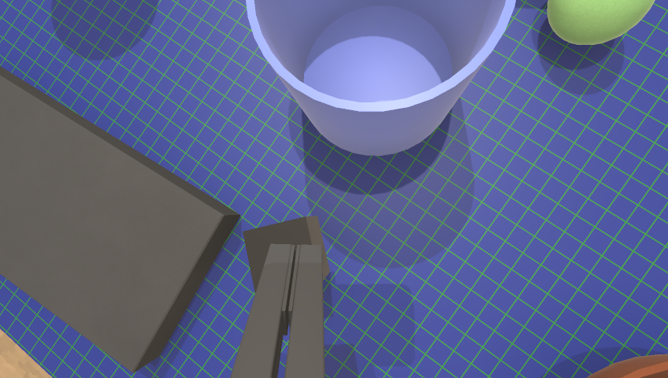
Q1. How far does the block located at (282, 235) lie from the point of view of this shot?
Options: 594 mm | 1135 mm | 311 mm | 163 mm
A1. 163 mm

Q2. Checking: how far is the box located at (99, 227) from my camera right now?
Options: 354 mm | 186 mm
A2. 186 mm

Q3. i need the depth for the spot at pixel (357, 27)
Options: 137 mm | 195 mm | 96 mm
A3. 195 mm

